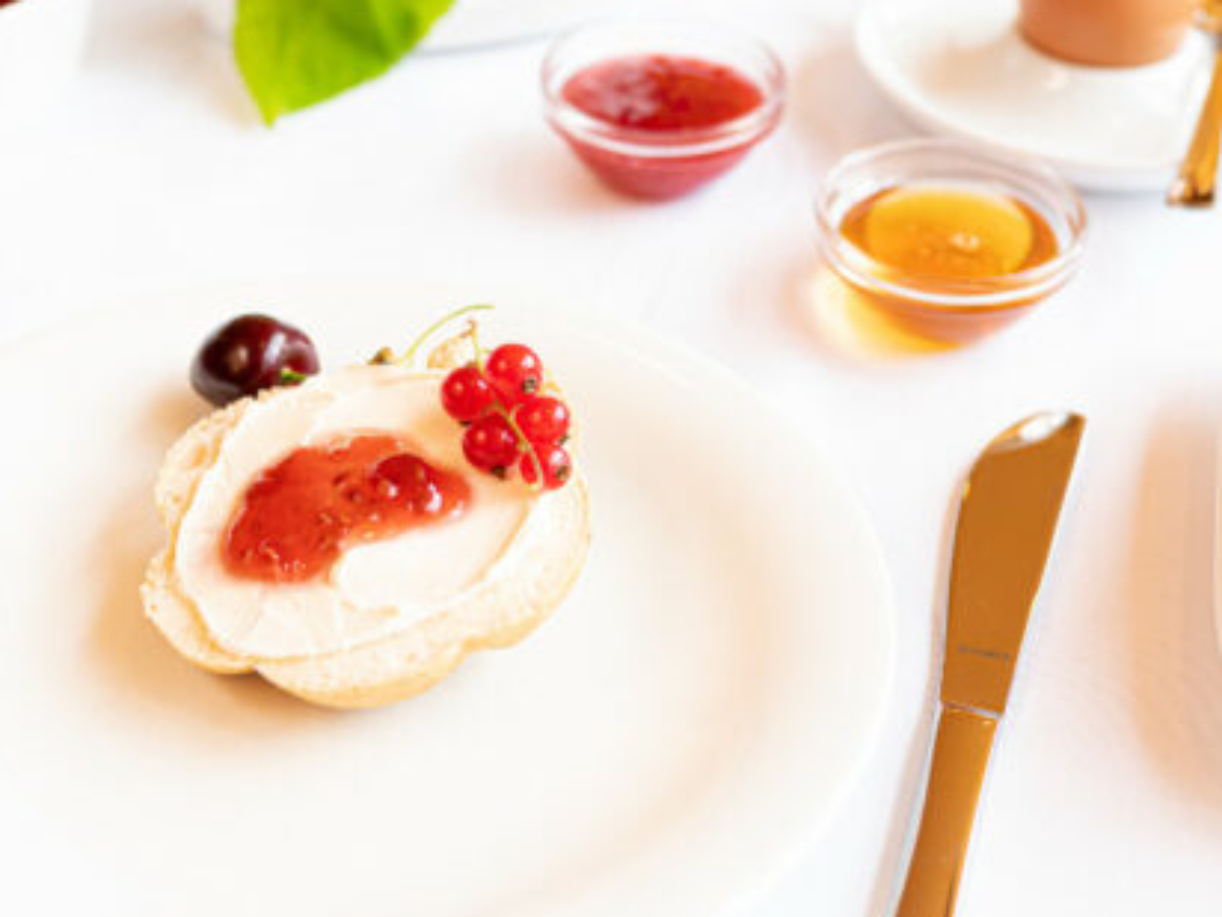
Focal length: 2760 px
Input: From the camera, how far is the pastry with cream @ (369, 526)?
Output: Approximately 57.4cm
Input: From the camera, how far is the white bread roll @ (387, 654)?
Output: Approximately 55.4cm
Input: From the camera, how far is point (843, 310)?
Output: Approximately 69.1cm
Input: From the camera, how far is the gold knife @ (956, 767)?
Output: Approximately 56.4cm
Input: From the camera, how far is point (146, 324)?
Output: Approximately 64.4cm
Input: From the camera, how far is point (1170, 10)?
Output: Approximately 72.7cm
